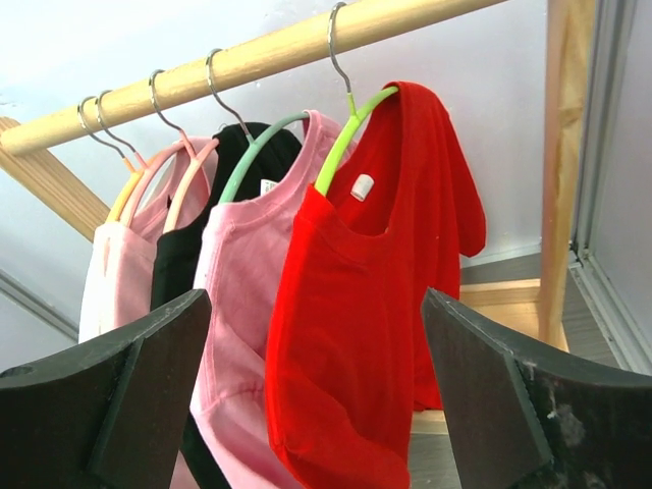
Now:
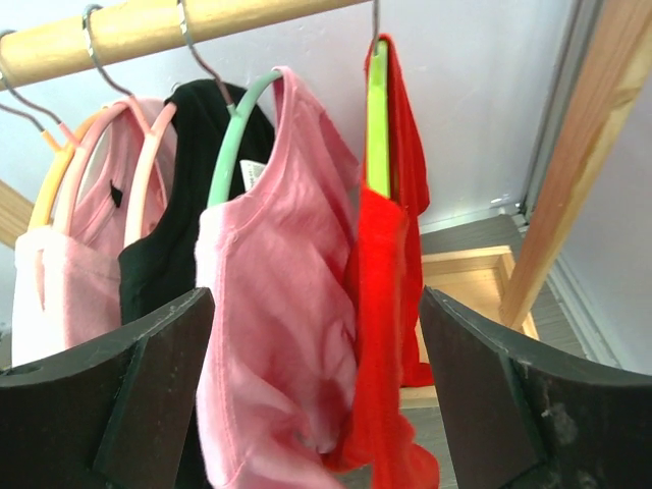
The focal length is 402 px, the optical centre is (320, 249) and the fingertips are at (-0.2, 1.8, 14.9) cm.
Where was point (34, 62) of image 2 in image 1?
[119, 109]
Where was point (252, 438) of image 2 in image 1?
[227, 385]
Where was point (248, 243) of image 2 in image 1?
[248, 237]
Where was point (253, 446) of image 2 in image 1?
[227, 392]
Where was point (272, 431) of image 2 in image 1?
[248, 389]
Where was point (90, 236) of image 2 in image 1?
[147, 233]
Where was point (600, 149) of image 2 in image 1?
[566, 163]
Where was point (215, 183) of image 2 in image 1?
[225, 190]
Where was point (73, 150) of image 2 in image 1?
[143, 172]
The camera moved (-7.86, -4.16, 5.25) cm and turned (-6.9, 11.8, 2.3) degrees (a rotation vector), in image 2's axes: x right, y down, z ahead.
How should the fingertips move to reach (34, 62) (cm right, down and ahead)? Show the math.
Match in image 1: (119, 109)
Lens distortion: small
Without the rotation = (119, 109) rotated by (6.9, -11.8, -2.3) degrees = (-22, 38)
Disparity in x = -22 - 34 = -56 px
Pixels from centre = -22 - 320 = -342 px
Depth = (focal length * move right - pixels from centre * move ahead) / disparity = (402 * (-7.86) - (-342) * 5.25) / (-56) = (-3159.72 - (-1795.5)) / (-56) = -1364.22 / (-56) = 24.4 cm
Right of the camera: about -17.7 cm
Down from the camera: about -11.5 cm
Offset = (right, down, depth) - fingertips = (-17.7, -11.5, 24.4) - (-0.2, 1.8, 14.9) = (-17.5, -13.3, 9.5) cm
If I closed now, would that point be between the fingertips? no
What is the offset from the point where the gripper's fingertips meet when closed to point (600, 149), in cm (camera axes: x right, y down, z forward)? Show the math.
Match in image 1: (566, 163)
Lens distortion: small
Without the rotation = (566, 163) rotated by (6.9, -11.8, -2.3) degrees = (465, 114)
Disparity in x = 465 - 600 = -135 px
Pixels from centre = 465 - 320 = 145 px
Depth = (focal length * move right - pixels from centre * move ahead) / disparity = (402 * (-7.86) - 145 * 5.25) / (-135) = (-3159.72 - 761.25) / (-135) = -3920.97 / (-135) = 29.0 cm
Right of the camera: about 20.5 cm
Down from the camera: about -7.3 cm
Offset = (right, down, depth) - fingertips = (20.5, -7.3, 29.0) - (-0.2, 1.8, 14.9) = (20.7, -9.1, 14.1) cm
If I closed now, would that point be between the fingertips? no
